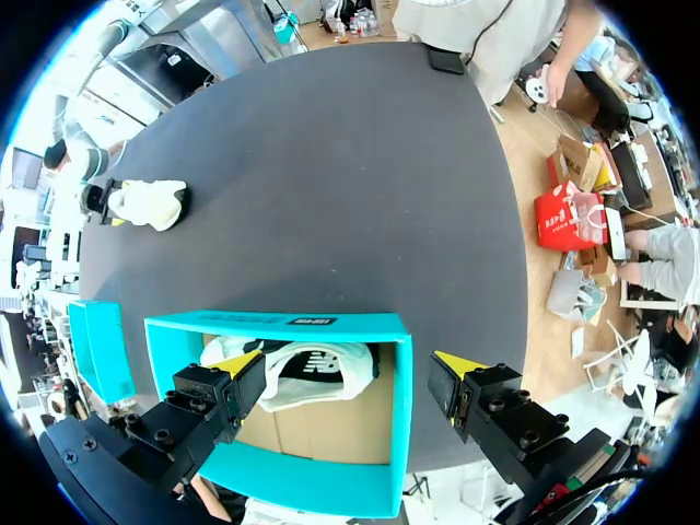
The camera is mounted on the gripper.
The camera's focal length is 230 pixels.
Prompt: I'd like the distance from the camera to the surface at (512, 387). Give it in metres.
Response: around 0.060 metres

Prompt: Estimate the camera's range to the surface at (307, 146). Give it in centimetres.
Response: around 37.2 centimetres

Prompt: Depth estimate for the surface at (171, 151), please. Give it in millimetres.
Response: around 436 millimetres

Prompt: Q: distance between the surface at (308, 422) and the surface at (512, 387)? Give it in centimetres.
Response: around 37.5 centimetres

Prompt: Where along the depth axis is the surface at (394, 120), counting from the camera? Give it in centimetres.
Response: around 35.4 centimetres

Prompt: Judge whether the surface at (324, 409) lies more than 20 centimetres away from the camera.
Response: yep

